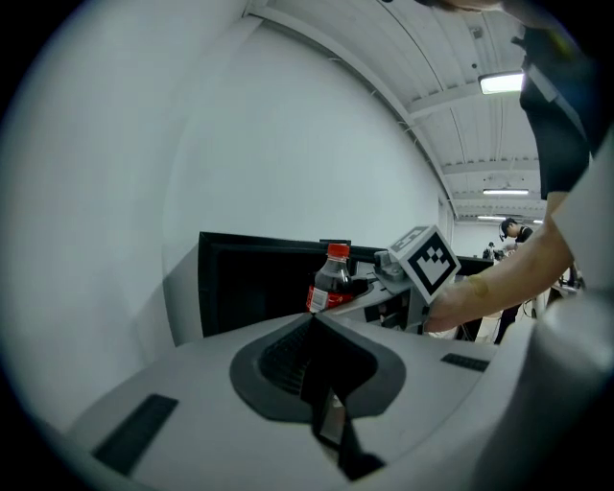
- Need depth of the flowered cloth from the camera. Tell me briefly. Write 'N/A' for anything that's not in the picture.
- N/A
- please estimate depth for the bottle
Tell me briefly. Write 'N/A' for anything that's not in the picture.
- Depth: 17.7 cm.
